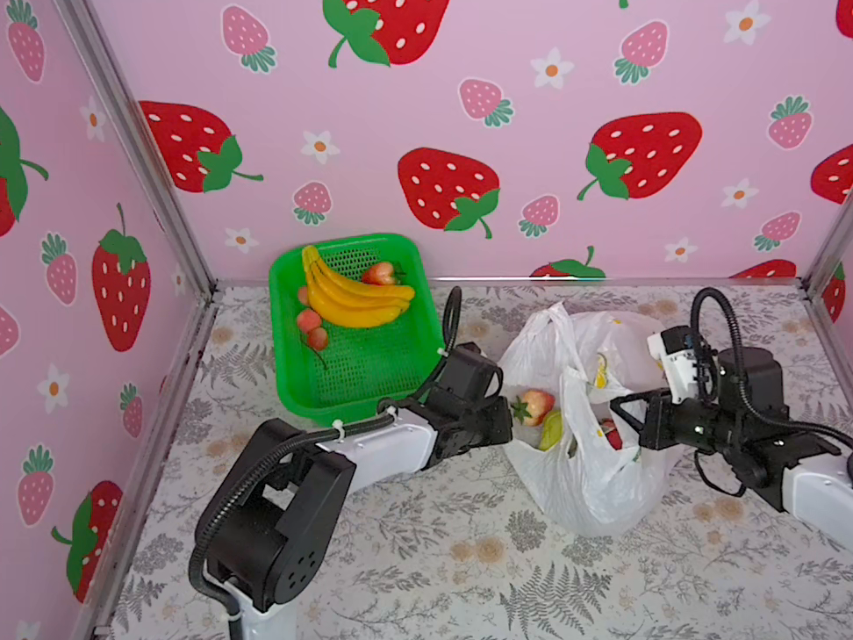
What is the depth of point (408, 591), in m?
0.87
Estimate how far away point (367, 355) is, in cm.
112.5
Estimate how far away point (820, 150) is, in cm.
106.2
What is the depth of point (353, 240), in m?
1.18
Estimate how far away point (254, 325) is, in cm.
118.3
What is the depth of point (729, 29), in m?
0.92
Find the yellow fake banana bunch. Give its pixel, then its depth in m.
(340, 298), 1.167 m
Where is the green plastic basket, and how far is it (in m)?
(354, 329), 1.146 m
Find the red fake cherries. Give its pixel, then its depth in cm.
(313, 336), 112.1 cm
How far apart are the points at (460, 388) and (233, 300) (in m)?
0.64
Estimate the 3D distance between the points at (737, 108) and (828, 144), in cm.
17.8
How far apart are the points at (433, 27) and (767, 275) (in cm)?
80.1
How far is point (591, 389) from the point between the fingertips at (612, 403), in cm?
4.3
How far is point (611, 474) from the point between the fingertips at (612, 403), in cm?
9.5
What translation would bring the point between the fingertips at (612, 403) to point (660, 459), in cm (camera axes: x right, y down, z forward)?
6.6, 7.6, 0.3
